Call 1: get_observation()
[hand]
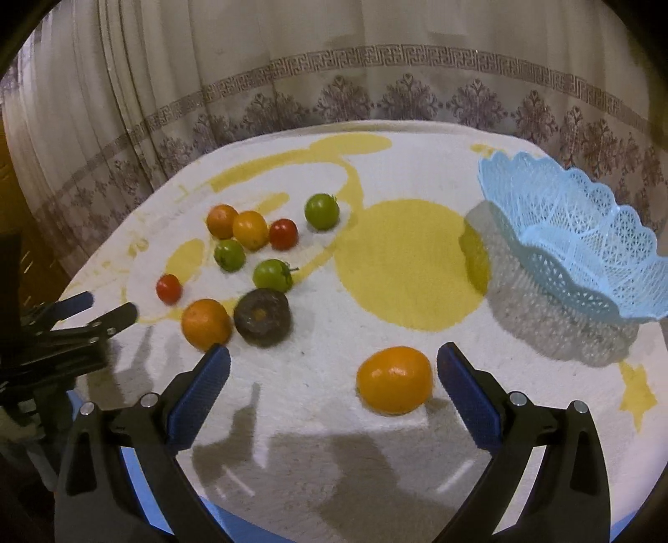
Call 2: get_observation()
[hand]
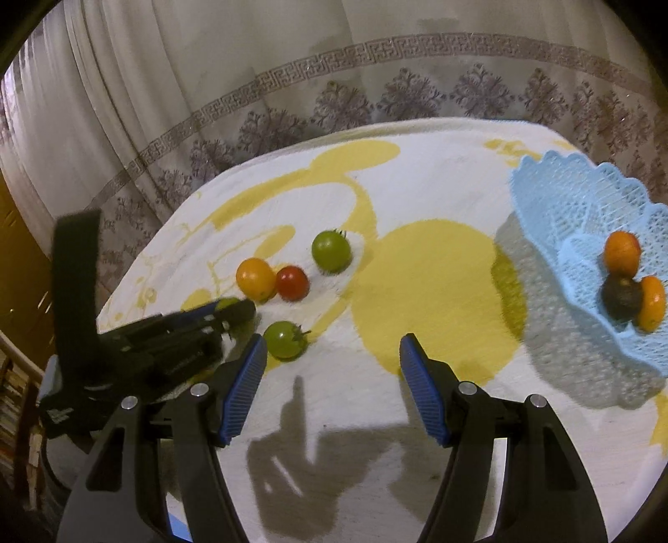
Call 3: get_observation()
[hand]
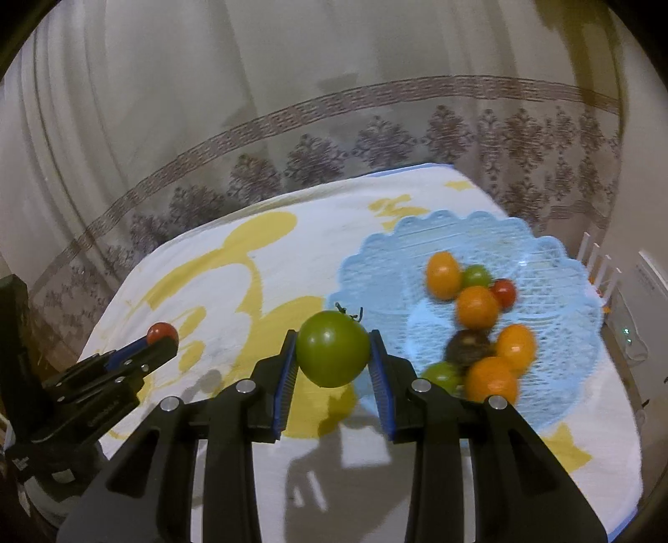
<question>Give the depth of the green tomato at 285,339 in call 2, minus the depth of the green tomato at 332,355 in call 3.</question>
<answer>0.068 metres</answer>
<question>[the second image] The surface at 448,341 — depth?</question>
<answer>0.150 metres</answer>
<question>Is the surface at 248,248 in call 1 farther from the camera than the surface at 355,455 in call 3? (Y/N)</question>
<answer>Y</answer>
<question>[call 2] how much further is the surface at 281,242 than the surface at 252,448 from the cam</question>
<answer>0.144 metres</answer>
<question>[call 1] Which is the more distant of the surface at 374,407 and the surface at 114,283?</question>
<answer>The surface at 114,283</answer>
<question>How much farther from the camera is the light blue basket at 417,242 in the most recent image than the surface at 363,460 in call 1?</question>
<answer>0.131 metres</answer>
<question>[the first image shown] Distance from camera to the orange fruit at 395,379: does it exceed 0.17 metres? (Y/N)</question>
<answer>N</answer>
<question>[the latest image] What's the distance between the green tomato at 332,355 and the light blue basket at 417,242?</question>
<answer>0.175 metres</answer>
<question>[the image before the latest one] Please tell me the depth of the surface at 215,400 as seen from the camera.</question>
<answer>0.072 metres</answer>
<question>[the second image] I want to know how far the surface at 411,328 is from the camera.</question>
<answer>0.166 metres</answer>
